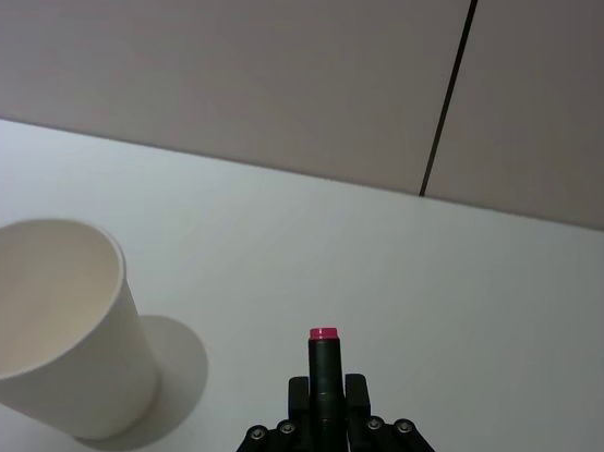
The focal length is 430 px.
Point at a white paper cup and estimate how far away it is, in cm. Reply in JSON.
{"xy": [60, 353], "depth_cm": 16.9}
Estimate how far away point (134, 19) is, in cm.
33.7
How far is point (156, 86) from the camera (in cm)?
38.2
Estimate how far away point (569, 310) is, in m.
0.33
